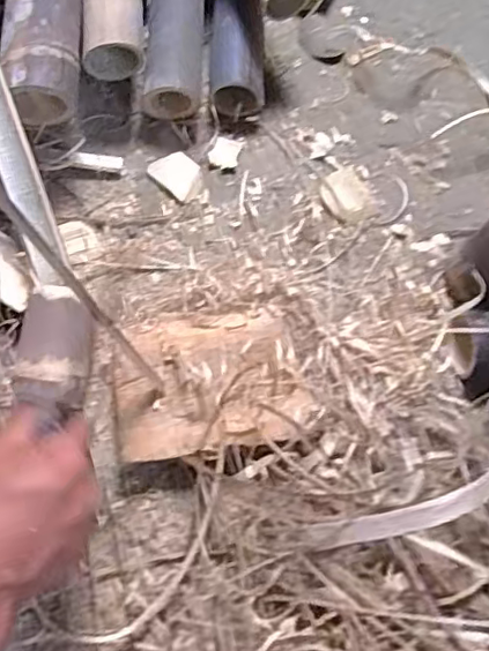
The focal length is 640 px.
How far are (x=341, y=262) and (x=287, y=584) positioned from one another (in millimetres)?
285

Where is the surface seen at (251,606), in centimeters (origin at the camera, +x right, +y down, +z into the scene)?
(-0.2, 20.5, 57.6)

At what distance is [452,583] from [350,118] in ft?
1.449

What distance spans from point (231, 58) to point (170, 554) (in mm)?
489

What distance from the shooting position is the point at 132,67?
2.079 feet

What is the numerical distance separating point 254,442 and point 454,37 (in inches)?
21.48

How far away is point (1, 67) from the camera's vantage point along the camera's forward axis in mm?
561

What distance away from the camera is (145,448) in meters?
0.572

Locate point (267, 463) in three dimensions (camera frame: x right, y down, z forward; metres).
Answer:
(0.014, 0.103, 0.577)

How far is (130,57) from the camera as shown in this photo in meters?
0.622

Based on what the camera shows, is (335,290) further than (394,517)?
Yes

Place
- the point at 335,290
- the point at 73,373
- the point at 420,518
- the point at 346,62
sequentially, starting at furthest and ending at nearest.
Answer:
the point at 346,62, the point at 335,290, the point at 73,373, the point at 420,518

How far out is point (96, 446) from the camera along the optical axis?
611 mm

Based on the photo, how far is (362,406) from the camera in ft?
1.982

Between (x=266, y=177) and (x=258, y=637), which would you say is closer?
(x=258, y=637)

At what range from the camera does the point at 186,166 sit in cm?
69.3

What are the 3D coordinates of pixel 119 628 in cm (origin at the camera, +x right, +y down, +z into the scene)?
(-10.3, 22.8, 57.1)

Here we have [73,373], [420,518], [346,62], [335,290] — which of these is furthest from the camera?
[346,62]

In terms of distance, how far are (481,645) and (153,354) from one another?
303 mm

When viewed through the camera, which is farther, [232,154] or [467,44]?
[467,44]

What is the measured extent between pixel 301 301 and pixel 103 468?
0.239m

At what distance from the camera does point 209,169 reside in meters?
0.696

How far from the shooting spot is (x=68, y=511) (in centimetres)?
42.6
